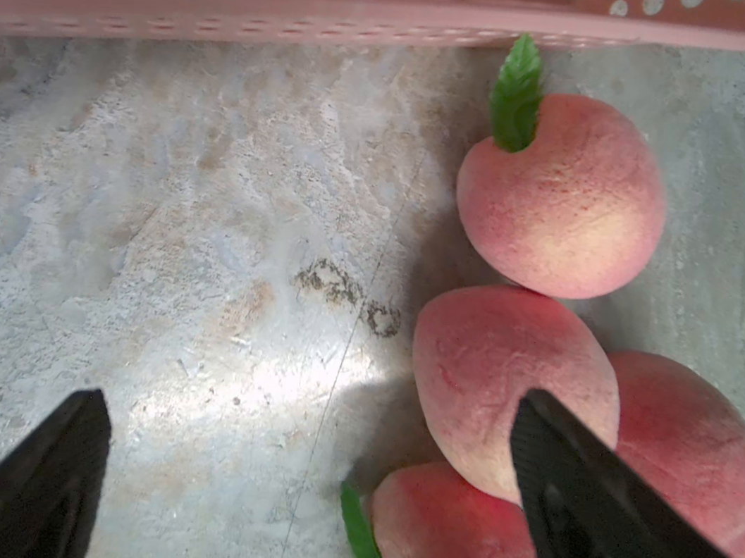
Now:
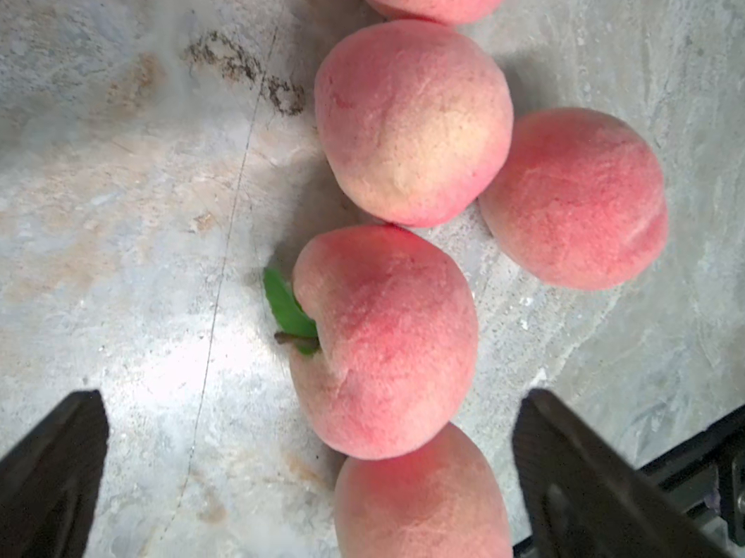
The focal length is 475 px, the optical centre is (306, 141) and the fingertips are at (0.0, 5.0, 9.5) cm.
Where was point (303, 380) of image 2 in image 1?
out of view
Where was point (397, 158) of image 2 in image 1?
[501, 461]
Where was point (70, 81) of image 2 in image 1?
[189, 305]
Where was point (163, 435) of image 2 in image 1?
out of view
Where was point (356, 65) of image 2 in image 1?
[467, 348]
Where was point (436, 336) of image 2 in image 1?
out of view
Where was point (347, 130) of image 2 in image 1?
[452, 410]
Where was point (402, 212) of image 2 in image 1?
[496, 495]
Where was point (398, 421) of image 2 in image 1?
out of view
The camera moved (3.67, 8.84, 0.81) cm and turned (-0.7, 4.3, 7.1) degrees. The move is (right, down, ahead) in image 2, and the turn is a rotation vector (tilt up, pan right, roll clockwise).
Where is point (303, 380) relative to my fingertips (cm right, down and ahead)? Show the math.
Same point in image 1: out of view, so can't triangulate
Depth by eye ≈ 18.3 cm
Right of the camera ≈ -0.1 cm
Down from the camera ≈ 8.6 cm
From the fingertips = (right, down, depth) − fingertips = (-0.1, 8.6, 18.3) − (0.0, 5.0, 9.5) = (-0.1, 3.6, 8.8) cm
Between the fingers? no
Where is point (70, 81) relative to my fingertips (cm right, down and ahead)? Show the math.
Same point in image 1: (189, 305)
Lens distortion: small
Without the rotation = (189, 305) rotated by (0.7, -4.3, -7.1) degrees = (172, 317)
Parallax in y = 317 − 81 = 236 px
Pixels from centre = 317 − 141 = 176 px
Depth = (focal length × move down − pixels from centre × move ahead) / parallax = (475 × 8.84 − 176 × 0.81) / 236 = (4199 − 142.56) / 236 = 4056.44 / 236 = 17.2 cm
Right of the camera = (x − centre x) × depth / focal length = (70 − 306) × 17.2 / 475 = -8.5 cm
Down from the camera = (y − centre y) × depth / focal length = (81 − 141) × 17.2 / 475 = -2.2 cm
From the fingertips = (right, down, depth) − fingertips = (-8.5, -2.2, 17.2) − (0.0, 5.0, 9.5) = (-8.5, -7.2, 7.7) cm
Between the fingers? no
